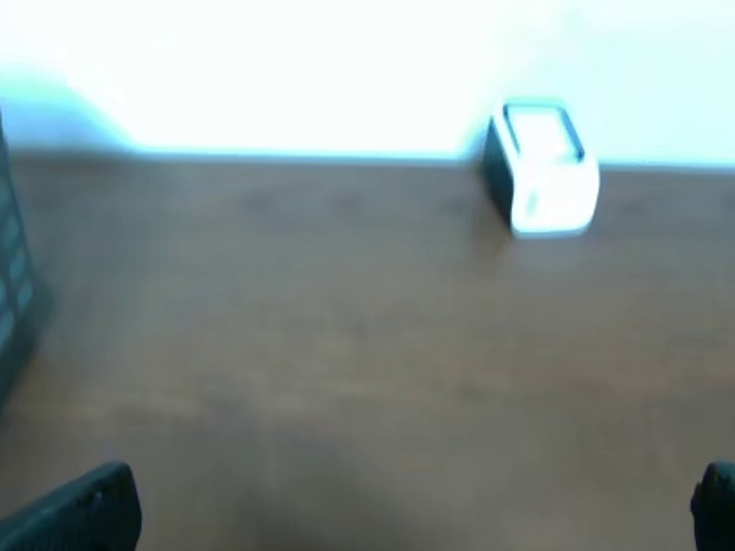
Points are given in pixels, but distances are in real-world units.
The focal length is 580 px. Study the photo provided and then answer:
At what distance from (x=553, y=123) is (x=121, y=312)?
1.413ft

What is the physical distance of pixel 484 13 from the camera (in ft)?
1.886

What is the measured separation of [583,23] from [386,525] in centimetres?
52.8

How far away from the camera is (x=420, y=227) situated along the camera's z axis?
1.820ft

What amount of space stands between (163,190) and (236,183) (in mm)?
70

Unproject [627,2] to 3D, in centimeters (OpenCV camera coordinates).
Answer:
(26.8, -28.0, 57.6)

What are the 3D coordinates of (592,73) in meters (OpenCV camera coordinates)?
(0.248, -0.222, 0.619)

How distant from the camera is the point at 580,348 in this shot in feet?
1.427

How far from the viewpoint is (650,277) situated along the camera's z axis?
0.511 metres

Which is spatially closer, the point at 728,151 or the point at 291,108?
the point at 291,108

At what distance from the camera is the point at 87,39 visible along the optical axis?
568mm

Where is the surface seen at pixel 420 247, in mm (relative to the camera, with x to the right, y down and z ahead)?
(50, -26, 530)

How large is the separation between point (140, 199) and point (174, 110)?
110mm

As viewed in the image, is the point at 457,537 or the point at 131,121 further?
the point at 131,121

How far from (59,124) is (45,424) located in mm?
373

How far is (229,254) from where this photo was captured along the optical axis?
506 millimetres

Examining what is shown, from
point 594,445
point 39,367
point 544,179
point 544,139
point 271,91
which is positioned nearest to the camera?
point 594,445

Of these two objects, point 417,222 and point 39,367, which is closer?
point 39,367

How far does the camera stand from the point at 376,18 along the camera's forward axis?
571mm

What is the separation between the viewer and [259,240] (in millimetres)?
525

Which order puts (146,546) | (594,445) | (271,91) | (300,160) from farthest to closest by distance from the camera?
(300,160), (271,91), (594,445), (146,546)

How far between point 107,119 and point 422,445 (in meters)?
0.478

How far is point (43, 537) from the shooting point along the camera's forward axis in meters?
0.075
